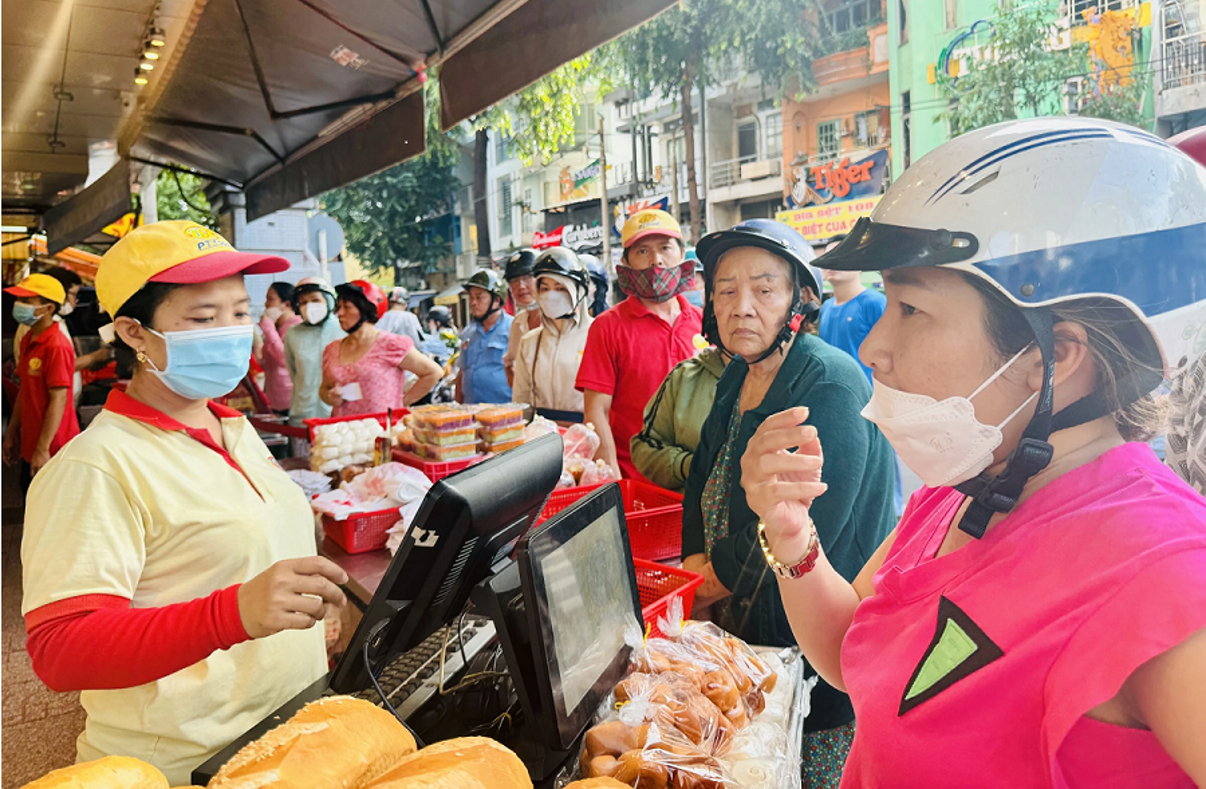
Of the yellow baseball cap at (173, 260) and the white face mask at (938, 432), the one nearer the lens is the white face mask.
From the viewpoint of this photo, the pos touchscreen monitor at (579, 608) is 90.5 cm away.
